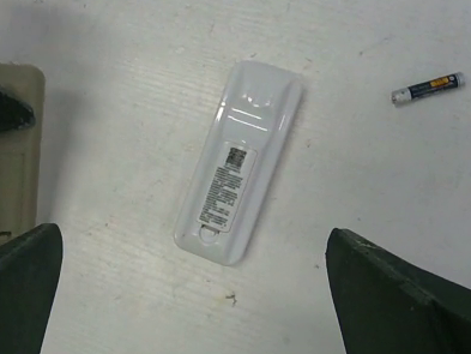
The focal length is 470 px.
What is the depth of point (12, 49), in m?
0.361
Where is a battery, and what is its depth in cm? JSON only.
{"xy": [452, 82], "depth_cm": 28.8}
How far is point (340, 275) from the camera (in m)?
0.134
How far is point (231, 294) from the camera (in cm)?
32.1
